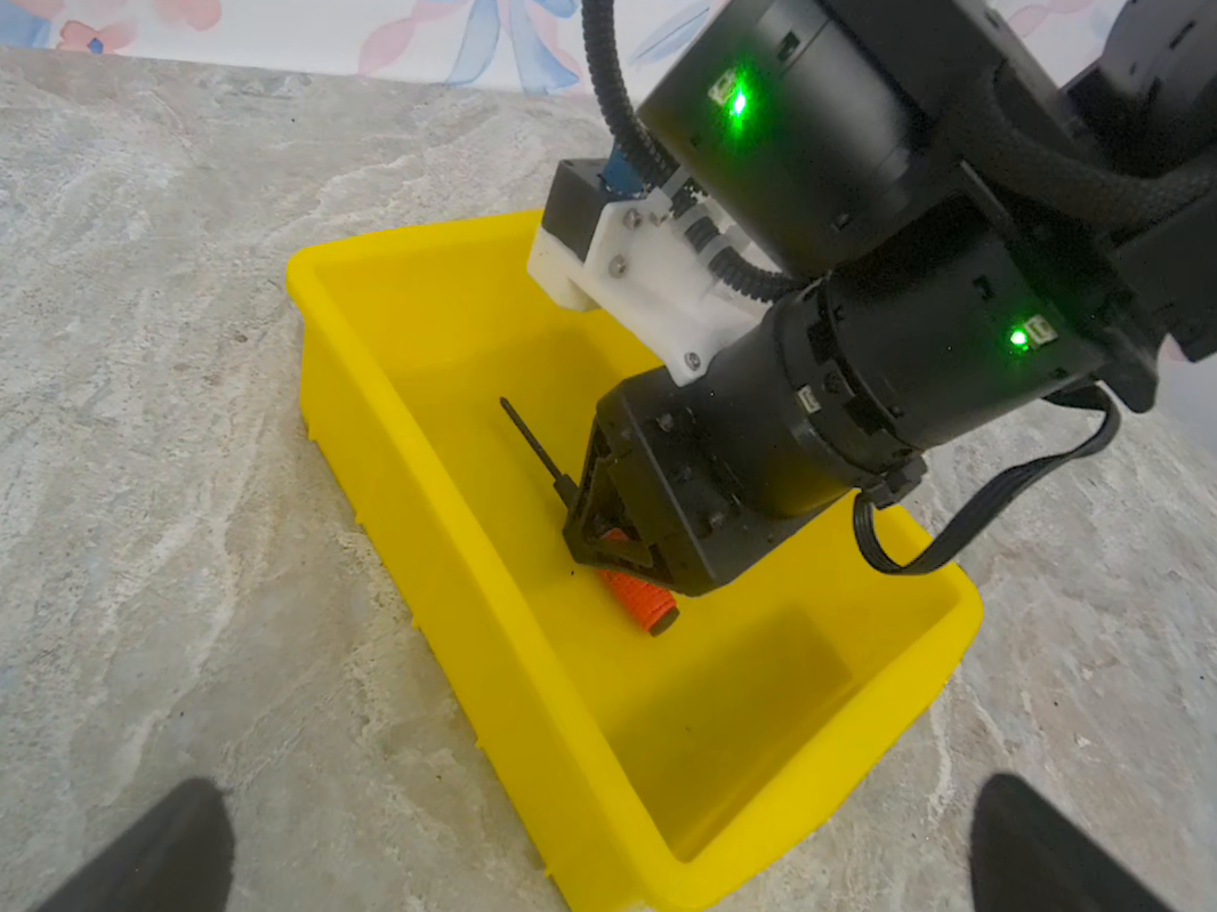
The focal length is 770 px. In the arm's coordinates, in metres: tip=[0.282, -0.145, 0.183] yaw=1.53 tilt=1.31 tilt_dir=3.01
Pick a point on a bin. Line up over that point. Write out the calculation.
Bin: pixel (378, 494)
Where the gripper would land: below the image
Offset right in the image ≈ -0.036 m
Offset up in the image ≈ 0.143 m
Image right, in the arm's axes = (cos(yaw), sin(yaw)) = (cos(1.53), sin(1.53)) = (0.041, 0.999)
Image up, in the arm's axes = (-sin(yaw), cos(yaw)) = (-0.999, 0.041)
Move = offset right × image right + offset up × image up = -0.036 × (0.041, 0.999) + 0.143 × (-0.999, 0.041) = (-0.144, -0.030) m
Target = tip + move = (0.282, -0.145) + (-0.144, -0.030) = (0.138, -0.175) m
Distance to move = √((-0.144)² + (-0.030)²) = 0.147 m
Already lined up (within 0.02 m)? 0.147 ≥ 0.02, so no
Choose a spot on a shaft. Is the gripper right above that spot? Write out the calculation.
Shaft: pixel (533, 441)
Where the gripper would land: below the image
Offset right in the image ≈ 0.025 m
Offset up in the image ≈ 0.206 m
Image right, in the arm's axes = (cos(yaw), sin(yaw)) = (cos(1.53), sin(1.53)) = (0.041, 0.999)
Image up, in the arm's axes = (-sin(yaw), cos(yaw)) = (-0.999, 0.041)
Move = offset right × image right + offset up × image up = 0.025 × (0.041, 0.999) + 0.206 × (-0.999, 0.041) = (-0.205, 0.033) m
Target = tip + move = (0.282, -0.145) + (-0.205, 0.033) = (0.077, -0.112) m
Distance to move = √((-0.205)² + 0.033²) = 0.208 m
Lined up (within 0.02 m)? 0.208 ≥ 0.02, so no
